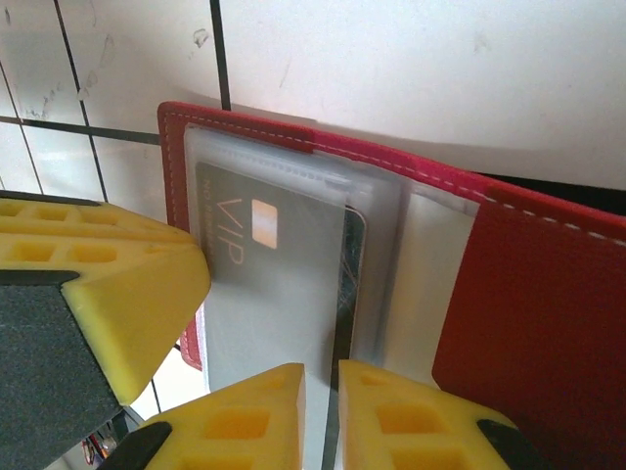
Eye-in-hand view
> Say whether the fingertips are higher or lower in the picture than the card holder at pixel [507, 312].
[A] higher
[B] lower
[B] lower
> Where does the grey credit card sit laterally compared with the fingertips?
0.4in left.
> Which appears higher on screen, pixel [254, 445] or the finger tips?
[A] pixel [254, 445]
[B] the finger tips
[B] the finger tips
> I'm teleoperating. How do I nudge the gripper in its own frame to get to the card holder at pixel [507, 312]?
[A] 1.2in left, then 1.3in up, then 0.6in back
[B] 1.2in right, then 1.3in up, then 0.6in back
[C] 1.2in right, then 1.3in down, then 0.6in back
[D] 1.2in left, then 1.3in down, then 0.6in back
[B] 1.2in right, then 1.3in up, then 0.6in back
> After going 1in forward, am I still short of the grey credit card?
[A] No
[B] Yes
[A] No
